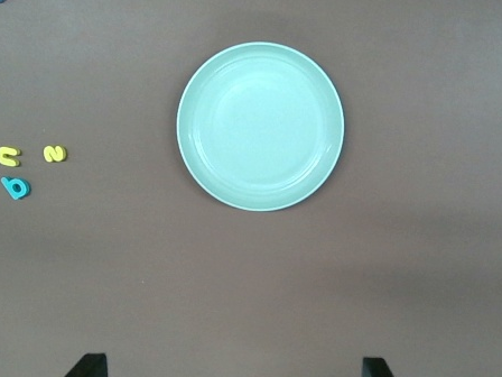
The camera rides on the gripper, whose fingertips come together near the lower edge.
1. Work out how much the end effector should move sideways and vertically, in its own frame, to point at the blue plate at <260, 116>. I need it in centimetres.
0.6 to the right, then 12.9 up
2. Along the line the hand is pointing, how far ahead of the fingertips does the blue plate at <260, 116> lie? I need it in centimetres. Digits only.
38.7
